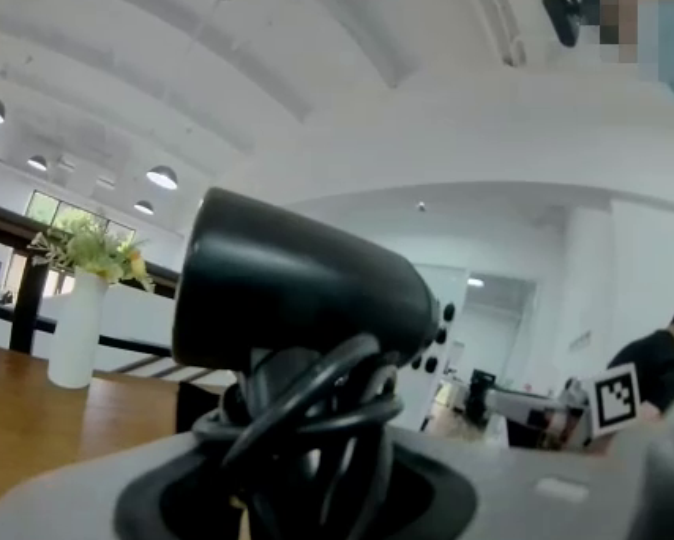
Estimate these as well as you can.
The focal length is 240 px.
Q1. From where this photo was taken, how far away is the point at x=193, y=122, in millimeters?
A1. 2965 millimeters

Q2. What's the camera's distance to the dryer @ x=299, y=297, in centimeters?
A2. 9.4 centimeters

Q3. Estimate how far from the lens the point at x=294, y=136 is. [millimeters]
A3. 3065 millimeters

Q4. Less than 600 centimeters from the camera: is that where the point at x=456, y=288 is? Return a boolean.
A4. true

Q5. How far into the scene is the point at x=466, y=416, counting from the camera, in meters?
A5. 4.447 meters

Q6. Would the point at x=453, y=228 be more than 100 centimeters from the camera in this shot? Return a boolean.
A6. true

